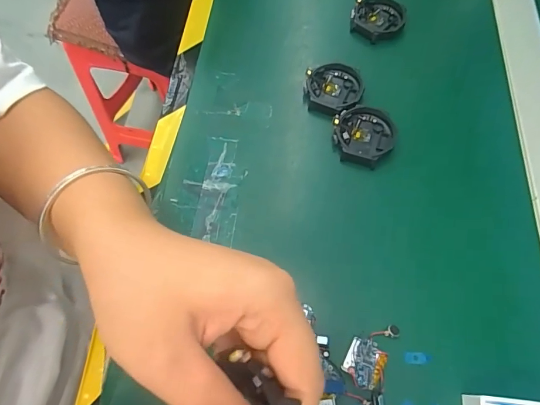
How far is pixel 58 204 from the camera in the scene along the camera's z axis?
0.198m

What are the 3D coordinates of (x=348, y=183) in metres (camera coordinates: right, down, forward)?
(0.063, -0.015, 0.304)

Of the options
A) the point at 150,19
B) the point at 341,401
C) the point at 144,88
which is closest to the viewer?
the point at 341,401

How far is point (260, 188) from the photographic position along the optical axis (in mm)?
301

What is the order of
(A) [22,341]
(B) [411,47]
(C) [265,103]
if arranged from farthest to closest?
(B) [411,47] > (C) [265,103] > (A) [22,341]

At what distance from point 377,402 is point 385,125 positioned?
0.206m

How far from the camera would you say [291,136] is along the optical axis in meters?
0.318

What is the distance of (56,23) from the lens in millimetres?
767

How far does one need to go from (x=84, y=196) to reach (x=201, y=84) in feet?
0.593

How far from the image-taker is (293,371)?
14.9 centimetres

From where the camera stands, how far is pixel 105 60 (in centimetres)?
79.8

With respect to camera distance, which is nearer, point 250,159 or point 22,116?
point 22,116

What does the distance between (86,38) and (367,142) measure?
2.305 ft

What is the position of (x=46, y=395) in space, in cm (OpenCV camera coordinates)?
(-15.9, 13.8, 27.6)

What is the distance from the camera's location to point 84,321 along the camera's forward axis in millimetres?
352

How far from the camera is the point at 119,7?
0.619 meters

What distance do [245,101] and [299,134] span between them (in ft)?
0.188

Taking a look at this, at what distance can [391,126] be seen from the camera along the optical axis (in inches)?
12.36

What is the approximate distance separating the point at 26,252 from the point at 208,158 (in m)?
0.174

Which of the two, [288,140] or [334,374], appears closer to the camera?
[334,374]

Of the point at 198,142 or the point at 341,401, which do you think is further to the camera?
the point at 198,142

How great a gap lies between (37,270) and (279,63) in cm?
27.4

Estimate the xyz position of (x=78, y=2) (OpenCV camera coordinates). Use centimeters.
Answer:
(-38.2, -40.0, 76.1)
